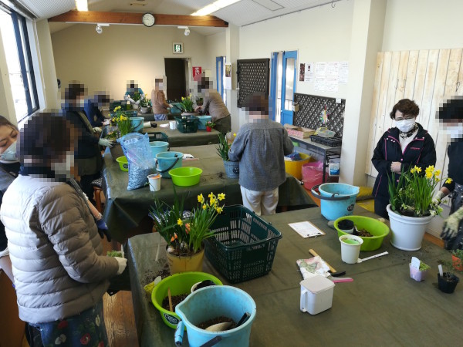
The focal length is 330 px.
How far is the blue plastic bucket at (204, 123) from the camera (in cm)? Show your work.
Opposite edges: (204, 115), (204, 130)
True size ≈ 22.8 cm
Size in the image = 130 − 115 = 15 px
Depth = focal length × true size ÷ size in the image = 330 × 22.8 ÷ 15 = 501.6 cm
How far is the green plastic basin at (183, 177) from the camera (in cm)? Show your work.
Opposite edges: (168, 172), (202, 172)
True size ≈ 27.6 cm
Size in the image = 202 − 168 = 34 px
Depth = focal length × true size ÷ size in the image = 330 × 27.6 ÷ 34 = 267.9 cm
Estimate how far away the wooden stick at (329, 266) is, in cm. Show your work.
Opposite edges: (309, 249), (335, 273)
True size ≈ 17.1 cm
Size in the image = √((335 − 309)² + (273 − 249)²) = 35 px
Depth = focal length × true size ÷ size in the image = 330 × 17.1 ÷ 35 = 161.2 cm
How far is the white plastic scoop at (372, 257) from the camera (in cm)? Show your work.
Opposite edges: (356, 261), (388, 253)
True size ≈ 15.7 cm
Size in the image = √((388 − 356)² + (261 − 253)²) = 33 px
Depth = focal length × true size ÷ size in the image = 330 × 15.7 ÷ 33 = 157.0 cm
